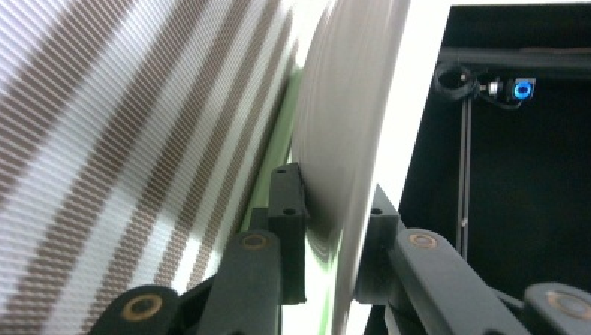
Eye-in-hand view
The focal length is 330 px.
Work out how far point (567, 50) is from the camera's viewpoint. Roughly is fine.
1.26 m
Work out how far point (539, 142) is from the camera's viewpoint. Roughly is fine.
1.25 m
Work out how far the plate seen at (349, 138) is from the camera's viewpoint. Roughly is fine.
0.07 m
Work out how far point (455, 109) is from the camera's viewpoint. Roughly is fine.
1.39 m
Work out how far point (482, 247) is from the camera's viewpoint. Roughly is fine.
1.21 m
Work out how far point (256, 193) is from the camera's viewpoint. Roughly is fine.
0.18 m
